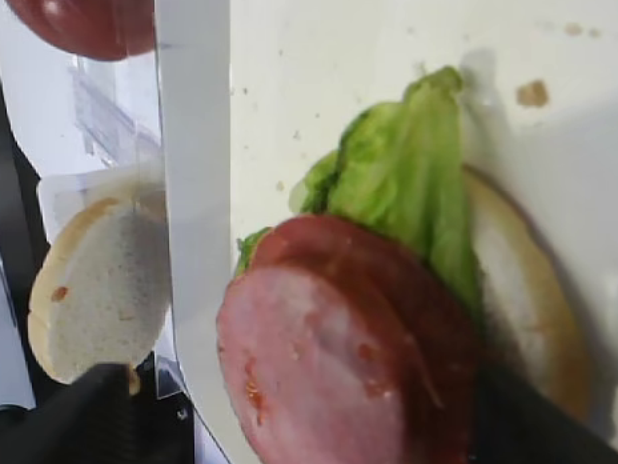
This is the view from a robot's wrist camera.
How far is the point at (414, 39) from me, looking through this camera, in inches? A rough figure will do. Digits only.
6
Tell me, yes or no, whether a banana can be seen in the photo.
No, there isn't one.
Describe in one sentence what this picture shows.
A close-up view of a sandwich being put together on a white surface, with round pink slices and green lettuce over a piece of bread, while another piece of bread and a shiny red object sit off to the left.
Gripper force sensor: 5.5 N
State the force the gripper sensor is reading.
5.5 N
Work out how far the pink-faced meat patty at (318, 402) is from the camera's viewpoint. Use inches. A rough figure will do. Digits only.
5
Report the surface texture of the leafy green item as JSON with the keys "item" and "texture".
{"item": "leafy green item", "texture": "crinkled"}
